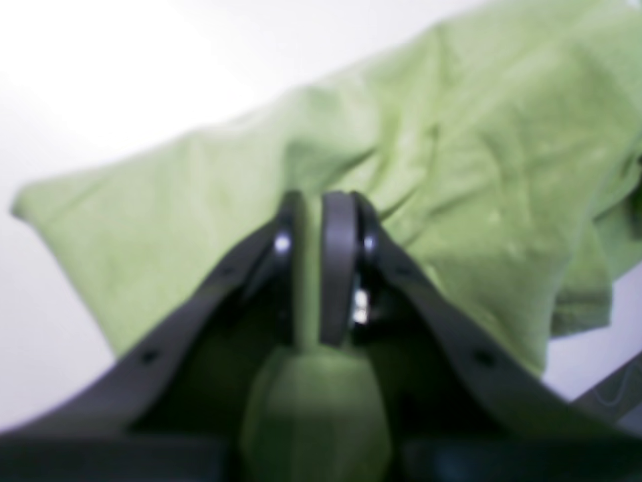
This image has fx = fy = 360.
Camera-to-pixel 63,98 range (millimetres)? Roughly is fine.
111 mm, roughly.

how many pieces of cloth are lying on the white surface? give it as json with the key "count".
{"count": 1}

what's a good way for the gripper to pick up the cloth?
pinch a raised fold or an edge and lift it slowly so it doesn't slip out.

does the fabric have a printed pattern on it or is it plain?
it looks plain, with just some creases and folds.

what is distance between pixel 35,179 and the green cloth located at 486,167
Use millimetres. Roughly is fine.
That's roughly 140 mm.

